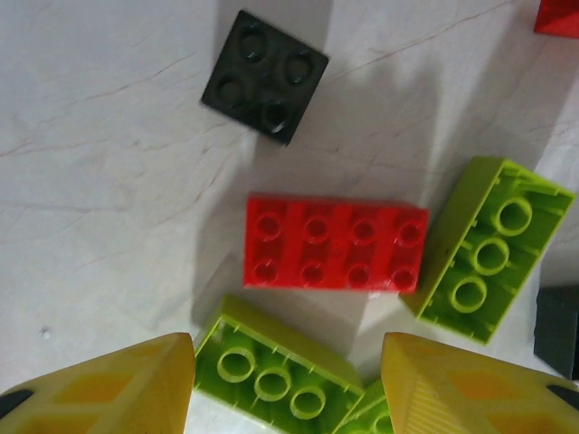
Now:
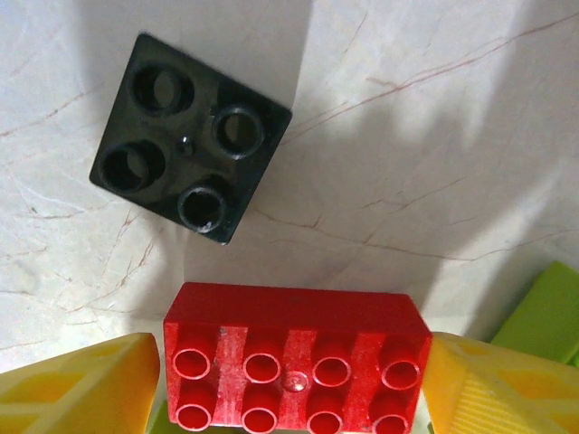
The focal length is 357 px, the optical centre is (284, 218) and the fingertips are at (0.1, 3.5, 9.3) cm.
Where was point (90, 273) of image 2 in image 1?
[172, 192]
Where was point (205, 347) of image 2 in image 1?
[277, 215]
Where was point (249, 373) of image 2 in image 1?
[307, 236]
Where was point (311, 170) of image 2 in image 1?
[334, 110]
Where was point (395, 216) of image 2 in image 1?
[390, 142]
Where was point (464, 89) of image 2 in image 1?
[429, 55]
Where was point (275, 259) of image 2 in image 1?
[311, 176]
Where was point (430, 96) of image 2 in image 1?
[408, 59]
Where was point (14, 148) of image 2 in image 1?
[128, 98]
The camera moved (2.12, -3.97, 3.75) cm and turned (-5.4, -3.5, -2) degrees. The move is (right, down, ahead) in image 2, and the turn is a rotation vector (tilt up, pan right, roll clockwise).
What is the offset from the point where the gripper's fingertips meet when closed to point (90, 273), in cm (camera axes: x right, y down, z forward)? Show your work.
Match in image 1: (172, 192)
Lens distortion: small
Corrected for the turn = (172, 192) rotated by (5.4, 3.5, 2) degrees = (196, 155)
Shift in y = 155 - 273 = -118 px
Pixels from centre = 155 - 218 = -63 px
Depth = (focal length * move down - pixels from centre * move ahead) / shift = (357 * (-3.97) - (-63) * 3.75) / (-118) = (-1417.29 - (-236.25)) / (-118) = -1181.04 / (-118) = 10.0 cm
Right of the camera = (x - centre x) * depth / focal length = (90 - 284) * 10.0 / 357 = -5.4 cm
Down from the camera = (y - centre y) * depth / focal length = (273 - 218) * 10.0 / 357 = 1.5 cm
Offset = (right, down, depth) - fingertips = (-5.4, 1.5, 10.0) - (0.1, 3.5, 9.3) = (-5.5, -2.0, 0.7) cm
Would closing now pinch that exact spot? no
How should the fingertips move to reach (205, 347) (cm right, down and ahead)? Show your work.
Match in image 1: (277, 215)
Lens distortion: small
Corrected for the turn = (277, 215) rotated by (5.4, 3.5, 2) degrees = (300, 181)
Shift in y = 181 - 347 = -166 px
Pixels from centre = 181 - 218 = -37 px
Depth = (focal length * move down - pixels from centre * move ahead) / shift = (357 * (-3.97) - (-37) * 3.75) / (-166) = (-1417.29 - (-138.75)) / (-166) = -1278.54 / (-166) = 7.7 cm
Right of the camera = (x - centre x) * depth / focal length = (205 - 284) * 7.7 / 357 = -1.7 cm
Down from the camera = (y - centre y) * depth / focal length = (347 - 218) * 7.7 / 357 = 2.8 cm
Offset = (right, down, depth) - fingertips = (-1.7, 2.8, 7.7) - (0.1, 3.5, 9.3) = (-1.8, -0.7, -1.6) cm
Would closing now pinch that exact spot? maybe
